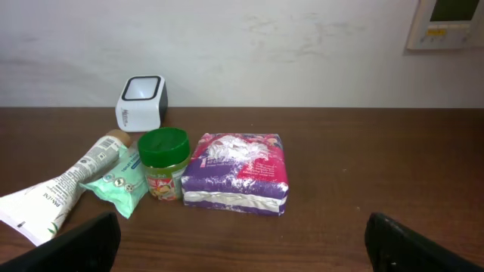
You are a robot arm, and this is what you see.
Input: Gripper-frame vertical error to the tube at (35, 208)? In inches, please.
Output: The gripper's vertical error to the tube at (35, 208), expressed in its own frame, is 4.7 in down.
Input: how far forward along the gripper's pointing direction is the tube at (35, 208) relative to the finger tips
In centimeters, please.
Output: Around 14.4 cm to go.
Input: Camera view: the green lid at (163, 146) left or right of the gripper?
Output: Left, judging by the image.
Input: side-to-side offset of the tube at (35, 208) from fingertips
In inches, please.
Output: Around 9.2 in to the left.
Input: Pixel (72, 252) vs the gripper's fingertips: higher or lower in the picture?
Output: Pixel (72, 252) is lower in the picture.
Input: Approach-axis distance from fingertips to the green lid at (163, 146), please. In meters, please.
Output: Something like 0.202 m.
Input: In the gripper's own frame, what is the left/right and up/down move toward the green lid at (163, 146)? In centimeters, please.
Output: You'd move 9.7 cm to the left and 7.1 cm down.
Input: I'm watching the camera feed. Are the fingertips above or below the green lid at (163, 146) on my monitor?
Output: The fingertips appear below the green lid at (163, 146) in the photo.
